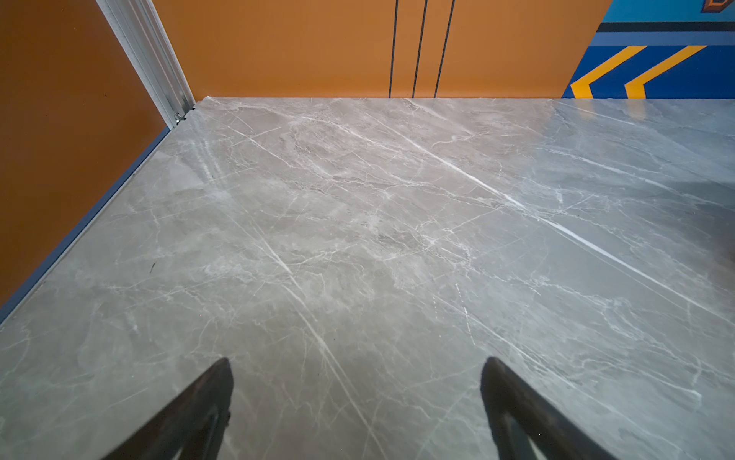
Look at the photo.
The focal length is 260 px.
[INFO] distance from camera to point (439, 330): 17.2 cm
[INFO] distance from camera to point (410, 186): 26.4 cm
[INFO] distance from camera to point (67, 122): 27.2 cm
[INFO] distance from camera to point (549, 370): 15.6 cm
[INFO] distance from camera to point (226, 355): 16.2 cm
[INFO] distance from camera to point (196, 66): 39.7 cm
